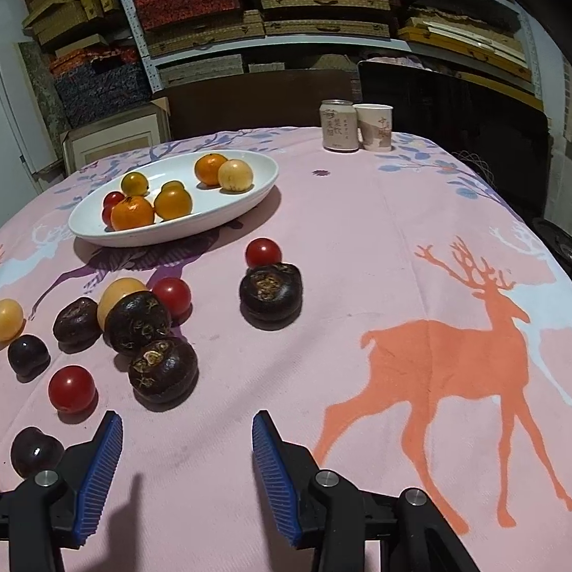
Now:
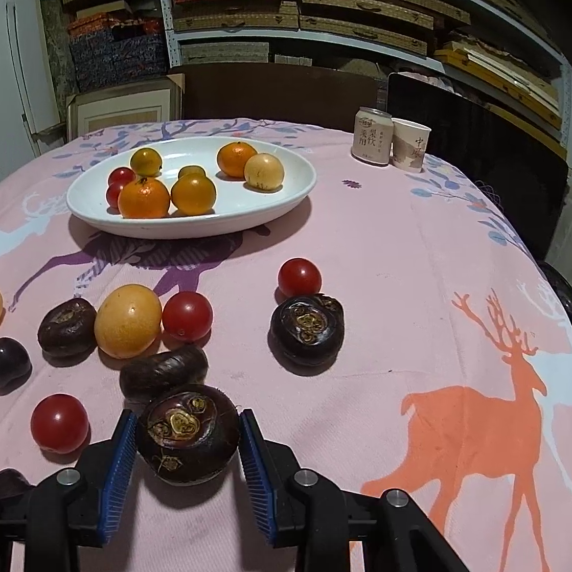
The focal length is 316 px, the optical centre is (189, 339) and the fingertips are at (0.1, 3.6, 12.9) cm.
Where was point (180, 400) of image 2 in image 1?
[153, 346]
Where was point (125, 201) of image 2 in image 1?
[116, 217]
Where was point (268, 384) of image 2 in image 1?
[239, 340]
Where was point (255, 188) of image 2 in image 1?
[230, 191]
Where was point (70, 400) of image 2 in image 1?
[79, 369]
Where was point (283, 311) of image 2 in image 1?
[246, 279]
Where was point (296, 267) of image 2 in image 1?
[258, 245]
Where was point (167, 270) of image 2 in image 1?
[156, 269]
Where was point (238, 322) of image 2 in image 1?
[214, 298]
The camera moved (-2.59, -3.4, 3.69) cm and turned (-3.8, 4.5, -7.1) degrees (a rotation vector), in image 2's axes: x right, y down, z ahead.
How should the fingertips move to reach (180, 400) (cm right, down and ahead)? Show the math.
Match in image 1: (153, 346)
Lens distortion: small
Without the rotation = (153, 346) rotated by (3.8, -4.5, 7.1) degrees = (128, 319)
Disparity in y = 319 - 400 = -81 px
Pixels from centre = 319 - 339 = -20 px
Depth = (focal length * move down - pixels from centre * move ahead) / disparity = (316 * (-3.4) - (-20) * 3.69) / (-81) = (-1074.4 - (-73.8)) / (-81) = -1000.6 / (-81) = 12.4 cm
Right of the camera = (x - centre x) * depth / focal length = (180 - 189) * 12.4 / 316 = -0.4 cm
Down from the camera = (y - centre y) * depth / focal length = (400 - 339) * 12.4 / 316 = 2.4 cm
From the fingertips = (right, down, depth) - fingertips = (-0.4, 2.4, 12.4) - (0.1, 3.6, 12.9) = (-0.5, -1.2, -0.5) cm
Between the fingers? maybe
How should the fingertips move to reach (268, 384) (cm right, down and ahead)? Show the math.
Match in image 1: (239, 340)
Lens distortion: small
Without the rotation = (239, 340) rotated by (3.8, -4.5, 7.1) degrees = (215, 324)
Disparity in y = 324 - 384 = -60 px
Pixels from centre = 324 - 339 = -15 px
Depth = (focal length * move down - pixels from centre * move ahead) / disparity = (316 * (-3.4) - (-15) * 3.69) / (-60) = (-1074.4 - (-55.35)) / (-60) = -1019.05 / (-60) = 17.0 cm
Right of the camera: about 4.5 cm
Down from the camera: about 2.5 cm
From the fingertips = (right, down, depth) - fingertips = (4.5, 2.5, 17.0) - (0.1, 3.6, 12.9) = (4.4, -1.1, 4.1) cm
Between the fingers? no
